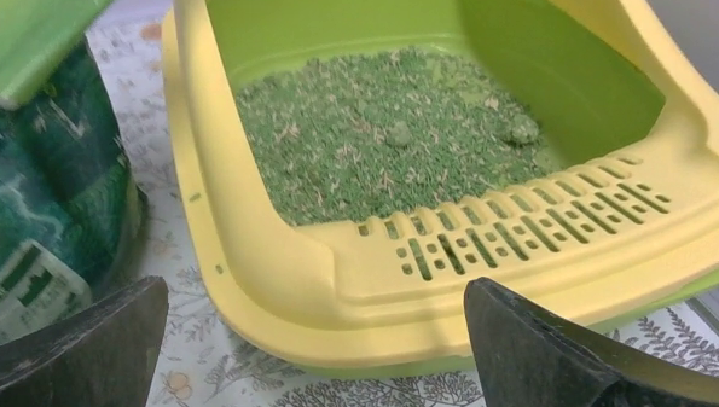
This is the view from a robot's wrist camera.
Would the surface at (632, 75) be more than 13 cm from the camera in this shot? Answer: Yes
